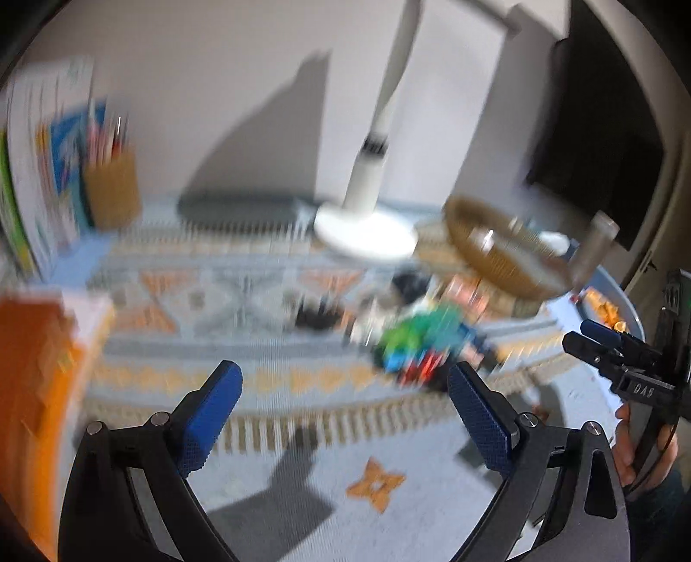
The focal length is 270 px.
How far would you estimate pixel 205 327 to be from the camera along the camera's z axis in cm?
22.2

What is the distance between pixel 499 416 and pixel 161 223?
1.439 feet

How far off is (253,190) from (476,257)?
364 mm

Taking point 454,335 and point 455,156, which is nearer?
point 454,335

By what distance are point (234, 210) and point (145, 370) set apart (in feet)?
0.925

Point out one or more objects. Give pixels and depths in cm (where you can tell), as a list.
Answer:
- orange box [35,368]
- pen holder [112,195]
- round woven basket [505,247]: 48.2 cm
- patterned runner [242,294]: 26.2 cm

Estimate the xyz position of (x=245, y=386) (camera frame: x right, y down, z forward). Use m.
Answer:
(-0.077, 0.078, 0.191)

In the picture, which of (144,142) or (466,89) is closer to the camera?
(144,142)

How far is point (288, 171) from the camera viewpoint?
1.327 feet

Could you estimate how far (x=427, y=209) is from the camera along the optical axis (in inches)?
19.71

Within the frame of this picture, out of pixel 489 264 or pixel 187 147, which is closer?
pixel 489 264

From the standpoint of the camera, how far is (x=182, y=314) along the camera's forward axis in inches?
8.87

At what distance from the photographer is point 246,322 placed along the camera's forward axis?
0.238m

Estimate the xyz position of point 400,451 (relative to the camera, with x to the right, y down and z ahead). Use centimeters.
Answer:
(4.5, 12.6, 17.4)

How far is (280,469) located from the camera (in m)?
0.149

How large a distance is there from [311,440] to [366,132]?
425 millimetres

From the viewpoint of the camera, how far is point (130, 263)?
0.833 feet

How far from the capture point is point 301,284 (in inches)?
11.49
